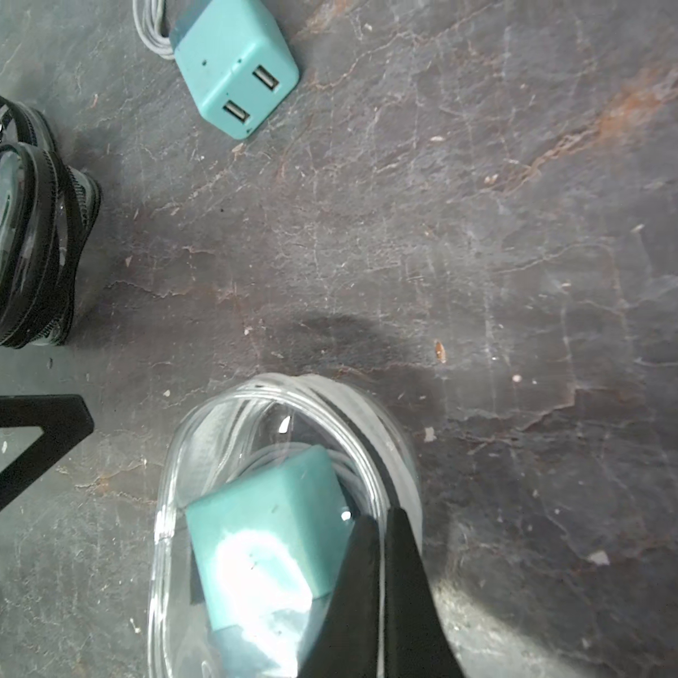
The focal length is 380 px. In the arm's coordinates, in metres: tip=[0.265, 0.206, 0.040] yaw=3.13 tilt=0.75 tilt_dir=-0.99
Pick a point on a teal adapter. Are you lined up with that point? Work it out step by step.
Teal adapter: pixel (265, 527)
Where the gripper would land if it went straight down: (420, 511)
Offset right in the picture ≈ -0.029 m
Offset up in the picture ≈ 0.002 m
Picture right, in the arm's axes = (cos(yaw), sin(yaw)) = (cos(3.13), sin(3.13)) = (-1.000, 0.012)
Picture up, in the arm's axes = (-sin(yaw), cos(yaw)) = (-0.012, -1.000)
Move = offset right · picture right + offset up · picture up = -0.029 · (-1.000, 0.012) + 0.002 · (-0.012, -1.000) = (0.029, -0.002) m
Target = tip + move = (0.265, 0.206) + (0.029, -0.002) = (0.294, 0.204) m
Distance to move = √(0.029² + (-0.002)²) = 0.029 m
Lined up (within 0.02 m)? 0.029 ≥ 0.02, so no
